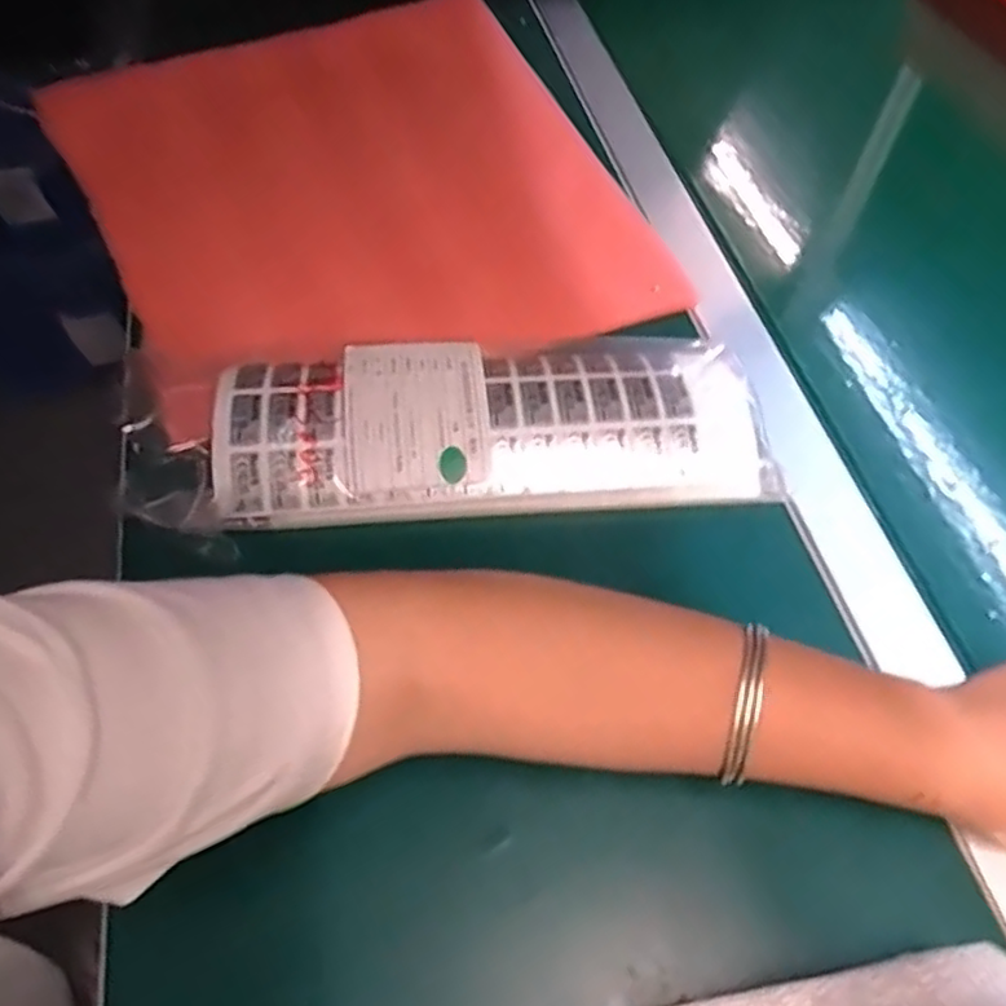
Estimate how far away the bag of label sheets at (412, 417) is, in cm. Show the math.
Edges: (126, 451), (757, 417)
True size: about 34.2 cm
Size in the image = sqrt((757 - 126)^2 + (451 - 417)^2) = 632 px
Focal length: about 790 px
Depth = focal length * true size / size in the image = 790 * 34.2 / 632 = 42.8 cm
